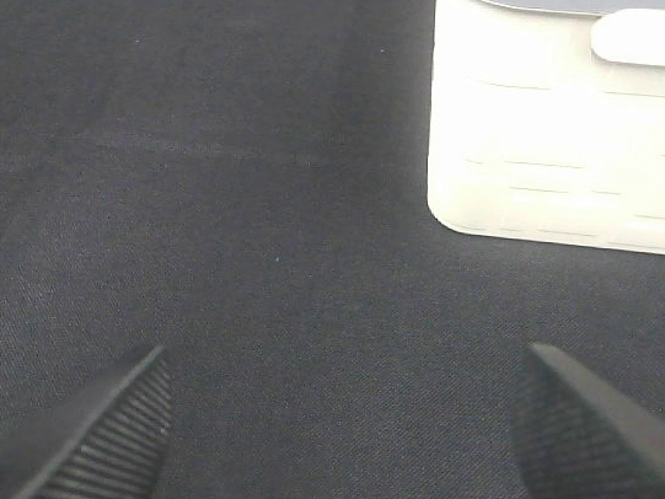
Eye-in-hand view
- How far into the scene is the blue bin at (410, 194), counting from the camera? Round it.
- No blue bin in view
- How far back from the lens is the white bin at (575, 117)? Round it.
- 12 inches
